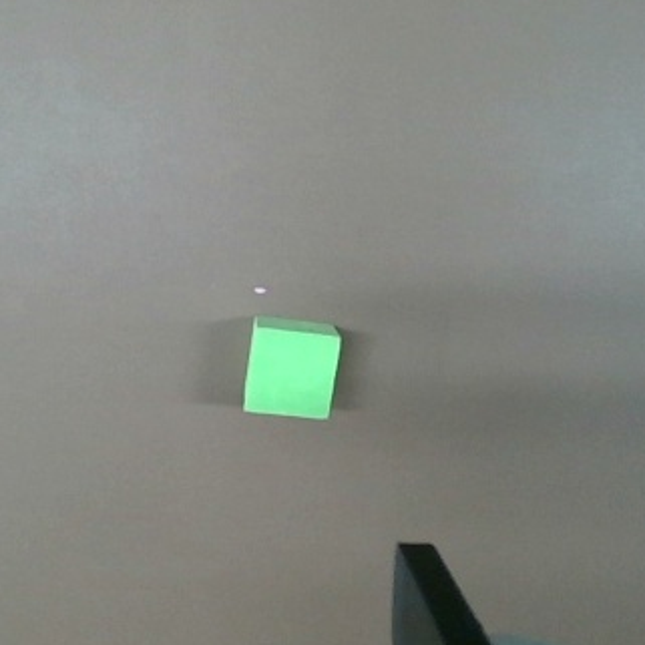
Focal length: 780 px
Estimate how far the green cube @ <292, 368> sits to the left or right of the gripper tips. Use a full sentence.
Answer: The left-right offset of the green cube @ <292, 368> with respect to the end effector is 6.3cm right.
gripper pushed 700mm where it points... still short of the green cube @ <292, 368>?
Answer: No.
